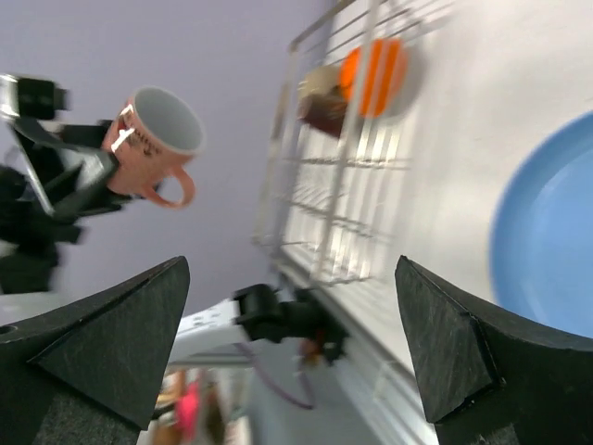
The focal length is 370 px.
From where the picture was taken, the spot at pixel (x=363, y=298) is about 54.9 centimetres away.
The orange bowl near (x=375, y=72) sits 49.1 centimetres from the camera.
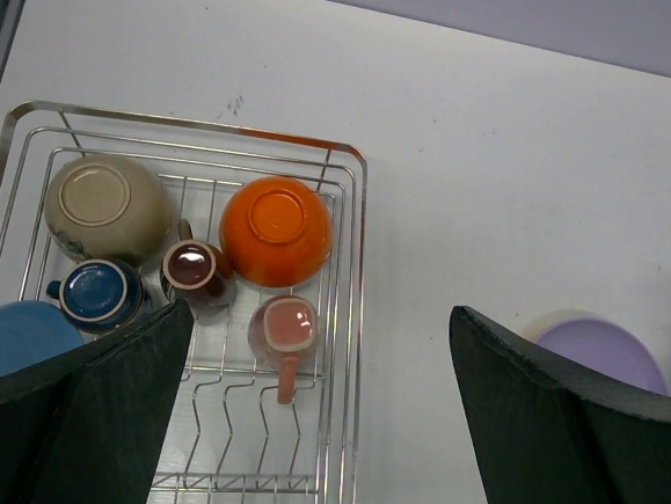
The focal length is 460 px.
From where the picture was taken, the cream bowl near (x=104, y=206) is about 39.5 centimetres away.
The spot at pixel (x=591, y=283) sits 56.7 centimetres from the camera.
